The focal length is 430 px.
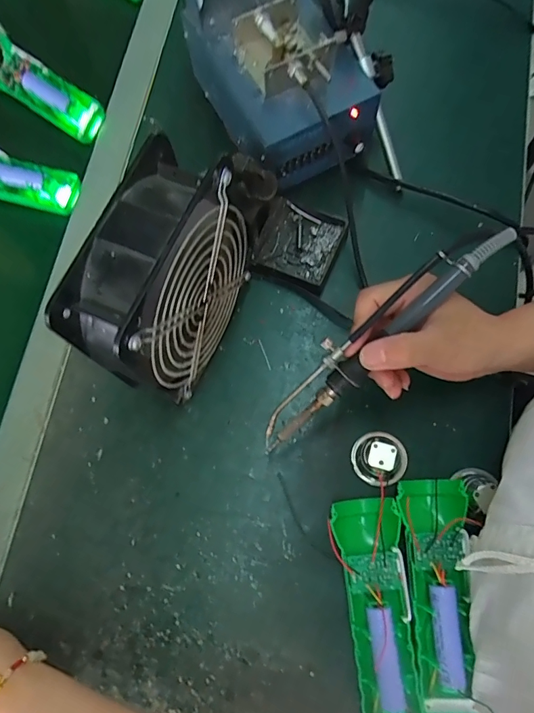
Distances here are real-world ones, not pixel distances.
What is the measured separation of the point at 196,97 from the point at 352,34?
0.523ft

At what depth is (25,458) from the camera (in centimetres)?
36.1

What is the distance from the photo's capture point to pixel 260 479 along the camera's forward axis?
349 mm

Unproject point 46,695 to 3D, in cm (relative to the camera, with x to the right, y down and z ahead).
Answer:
(-12.6, 19.3, 22.6)

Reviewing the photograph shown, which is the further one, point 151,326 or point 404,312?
point 404,312

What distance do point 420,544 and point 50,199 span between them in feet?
1.48

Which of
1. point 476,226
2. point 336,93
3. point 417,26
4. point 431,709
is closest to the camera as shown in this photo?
point 431,709

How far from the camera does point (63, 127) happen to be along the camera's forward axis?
1.476 ft

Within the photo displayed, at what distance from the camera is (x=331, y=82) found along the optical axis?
36.2 centimetres

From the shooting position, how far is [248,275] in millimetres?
393

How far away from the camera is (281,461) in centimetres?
35.7

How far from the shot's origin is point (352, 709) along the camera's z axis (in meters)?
0.29

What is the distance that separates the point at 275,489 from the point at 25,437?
0.730 feet

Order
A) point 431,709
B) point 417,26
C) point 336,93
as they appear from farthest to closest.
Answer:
point 417,26, point 336,93, point 431,709

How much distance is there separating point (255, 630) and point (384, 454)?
16.9 centimetres

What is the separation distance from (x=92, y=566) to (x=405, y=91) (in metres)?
0.68

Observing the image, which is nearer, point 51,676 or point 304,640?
point 51,676

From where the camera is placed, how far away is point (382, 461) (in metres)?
0.32

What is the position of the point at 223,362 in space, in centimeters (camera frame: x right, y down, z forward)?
(-3.9, 0.7, 38.5)

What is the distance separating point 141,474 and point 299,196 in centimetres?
28.8

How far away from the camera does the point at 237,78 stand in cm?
37.6

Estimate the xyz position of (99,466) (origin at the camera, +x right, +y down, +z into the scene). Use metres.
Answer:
(-0.143, 0.095, 0.356)

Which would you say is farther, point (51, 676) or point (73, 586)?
point (73, 586)
